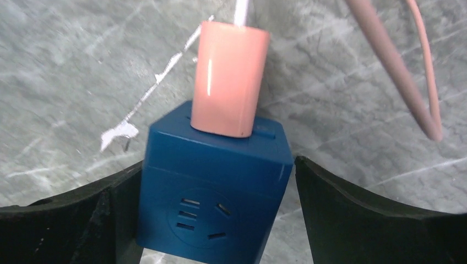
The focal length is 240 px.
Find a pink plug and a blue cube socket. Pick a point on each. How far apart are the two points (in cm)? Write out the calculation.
Pink plug: at (230, 77), depth ≈ 9.0 cm
Blue cube socket: at (212, 192), depth ≈ 9.3 cm
Difference across the image ≈ 4.5 cm
Depth difference = 9.3 - 9.0 = 0.3 cm
Straight-line distance = √(difference across the image² + depth difference²) = √(4.5² + 0.3²) = 4.5 cm
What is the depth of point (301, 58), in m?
0.134
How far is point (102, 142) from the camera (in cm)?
16.1
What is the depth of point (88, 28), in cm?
13.8
